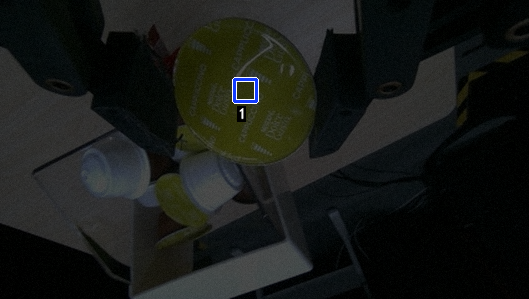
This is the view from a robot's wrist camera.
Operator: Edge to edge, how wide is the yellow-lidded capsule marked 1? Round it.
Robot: The width of the yellow-lidded capsule marked 1 is 5 centimetres.
